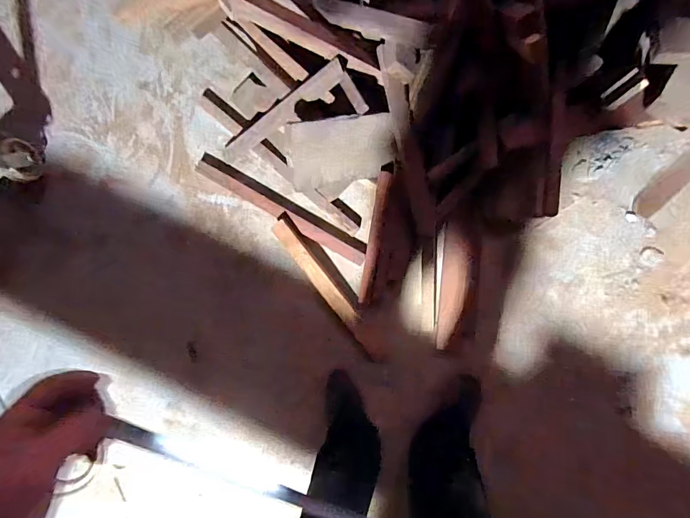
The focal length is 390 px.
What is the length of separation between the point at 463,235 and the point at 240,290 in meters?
0.727

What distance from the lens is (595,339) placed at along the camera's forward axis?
1.013 m

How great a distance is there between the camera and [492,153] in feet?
3.101

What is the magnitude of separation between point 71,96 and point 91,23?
0.233m

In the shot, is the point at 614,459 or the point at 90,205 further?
the point at 90,205

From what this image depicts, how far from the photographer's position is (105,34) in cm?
119.6

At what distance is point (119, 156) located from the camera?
1210 mm

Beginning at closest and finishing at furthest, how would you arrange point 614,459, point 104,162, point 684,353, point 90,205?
point 684,353 → point 614,459 → point 104,162 → point 90,205

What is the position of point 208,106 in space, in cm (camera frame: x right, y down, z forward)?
(-39.2, -43.9, 113.7)

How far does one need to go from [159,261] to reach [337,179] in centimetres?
65.8

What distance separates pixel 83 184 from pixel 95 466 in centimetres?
87.6

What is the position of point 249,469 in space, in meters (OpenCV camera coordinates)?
(-0.277, 0.609, 1.143)

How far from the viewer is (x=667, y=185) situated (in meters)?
0.763

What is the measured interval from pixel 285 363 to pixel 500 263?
70.6 cm

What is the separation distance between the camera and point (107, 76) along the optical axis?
1199mm

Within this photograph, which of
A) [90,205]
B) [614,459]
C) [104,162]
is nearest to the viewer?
[614,459]

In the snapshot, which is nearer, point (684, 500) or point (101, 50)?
point (684, 500)

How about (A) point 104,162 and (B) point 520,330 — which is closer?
(B) point 520,330

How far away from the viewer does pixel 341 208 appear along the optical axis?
108.5cm

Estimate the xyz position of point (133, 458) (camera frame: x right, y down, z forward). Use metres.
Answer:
(-0.635, 0.598, 1.184)

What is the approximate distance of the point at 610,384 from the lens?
104.3 cm

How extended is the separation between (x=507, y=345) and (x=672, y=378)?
16.21 inches

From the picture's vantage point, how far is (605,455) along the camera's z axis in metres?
1.099
